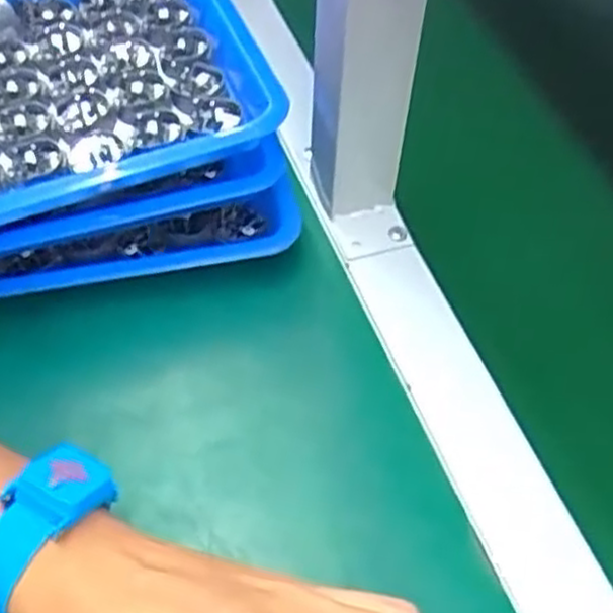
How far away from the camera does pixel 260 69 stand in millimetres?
381

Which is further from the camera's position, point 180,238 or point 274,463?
point 180,238

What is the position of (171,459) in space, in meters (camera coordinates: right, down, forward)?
(-0.062, 0.070, 0.360)

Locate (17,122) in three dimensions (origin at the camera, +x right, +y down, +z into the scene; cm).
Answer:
(-14.2, -9.1, 38.1)

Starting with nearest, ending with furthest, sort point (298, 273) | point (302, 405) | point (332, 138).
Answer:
point (302, 405) < point (298, 273) < point (332, 138)

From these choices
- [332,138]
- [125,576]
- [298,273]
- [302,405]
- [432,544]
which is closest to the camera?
[125,576]

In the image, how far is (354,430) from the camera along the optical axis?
14.50 inches

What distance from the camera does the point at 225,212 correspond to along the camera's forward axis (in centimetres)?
41.9

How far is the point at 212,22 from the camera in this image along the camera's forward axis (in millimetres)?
415

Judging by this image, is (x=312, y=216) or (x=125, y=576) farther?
(x=312, y=216)

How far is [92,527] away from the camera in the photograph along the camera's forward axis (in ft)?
0.955

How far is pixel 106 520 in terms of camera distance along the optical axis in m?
0.301

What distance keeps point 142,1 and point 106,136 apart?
0.336 ft

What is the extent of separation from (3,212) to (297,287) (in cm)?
15.2

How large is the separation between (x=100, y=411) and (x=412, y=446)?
146mm

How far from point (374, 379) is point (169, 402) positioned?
3.90 inches

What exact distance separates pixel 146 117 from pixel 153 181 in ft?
0.106

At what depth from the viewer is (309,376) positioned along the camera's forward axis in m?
0.387

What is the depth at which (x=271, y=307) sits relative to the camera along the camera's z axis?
413 mm

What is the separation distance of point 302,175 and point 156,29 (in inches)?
4.47

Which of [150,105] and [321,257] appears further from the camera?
[321,257]

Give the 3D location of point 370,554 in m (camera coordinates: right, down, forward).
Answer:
(0.027, 0.106, 0.339)

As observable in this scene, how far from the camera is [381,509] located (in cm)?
34.8
